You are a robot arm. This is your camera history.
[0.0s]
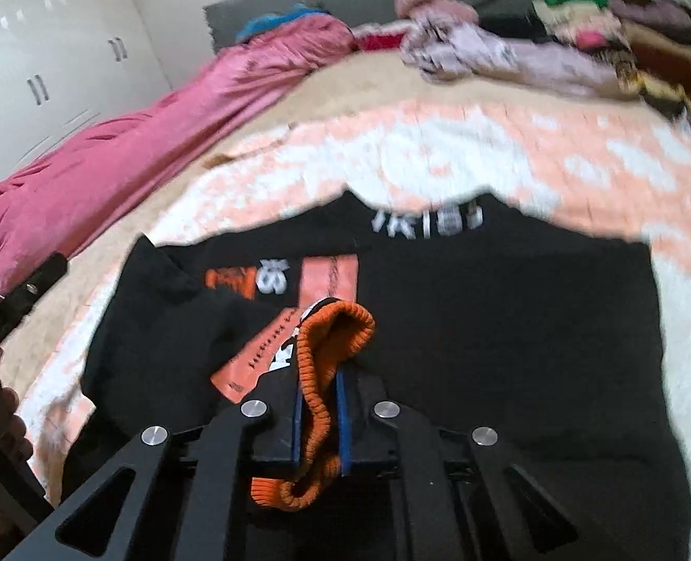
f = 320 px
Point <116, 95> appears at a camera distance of 1650 millimetres.
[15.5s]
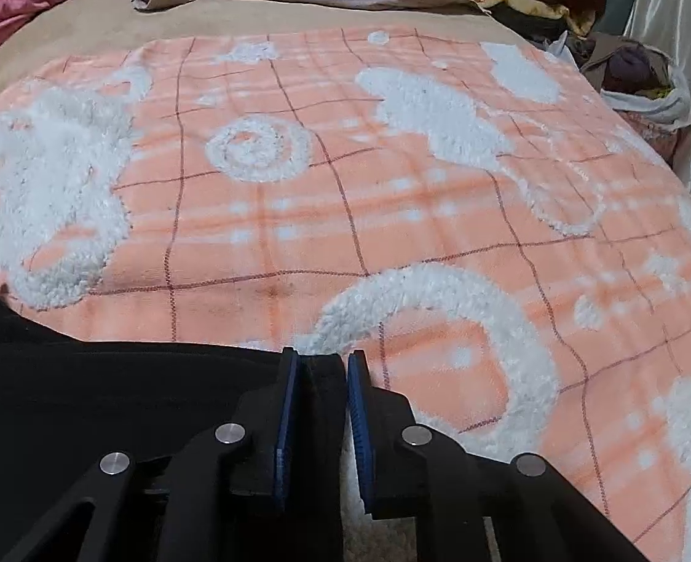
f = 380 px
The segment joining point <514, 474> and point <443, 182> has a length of 159 millimetres.
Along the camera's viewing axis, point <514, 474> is 64 millimetres out.
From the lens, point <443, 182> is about 193 millimetres away.
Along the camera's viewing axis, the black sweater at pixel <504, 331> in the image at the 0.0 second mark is 177 millimetres out.
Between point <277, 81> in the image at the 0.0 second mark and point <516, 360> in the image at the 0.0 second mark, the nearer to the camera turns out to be point <516, 360> in the image at the 0.0 second mark.
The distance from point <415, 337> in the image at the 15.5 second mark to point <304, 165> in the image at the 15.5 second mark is 110 millimetres.
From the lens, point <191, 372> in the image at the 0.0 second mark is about 186 millimetres away.
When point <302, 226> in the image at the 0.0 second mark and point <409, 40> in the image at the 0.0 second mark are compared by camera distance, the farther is point <409, 40> in the image at the 0.0 second mark.
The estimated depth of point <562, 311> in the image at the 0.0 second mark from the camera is 173 millimetres.
